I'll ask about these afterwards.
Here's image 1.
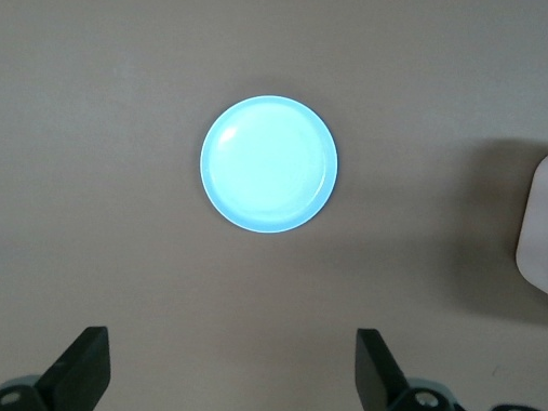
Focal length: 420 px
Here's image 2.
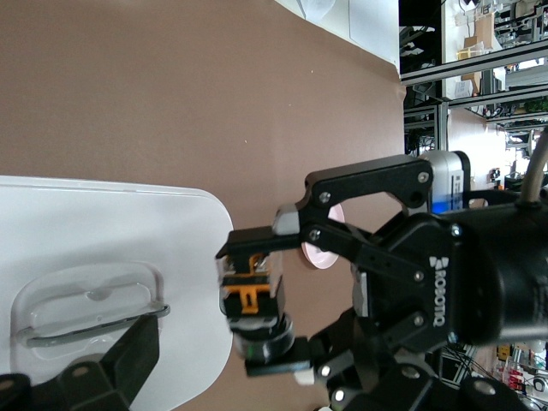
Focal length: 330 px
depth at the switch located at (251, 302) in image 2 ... 0.177 m
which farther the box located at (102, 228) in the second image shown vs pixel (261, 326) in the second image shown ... The box located at (102, 228) in the second image shown
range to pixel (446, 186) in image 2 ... 0.238 m
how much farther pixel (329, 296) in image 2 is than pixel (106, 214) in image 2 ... 0.589 m
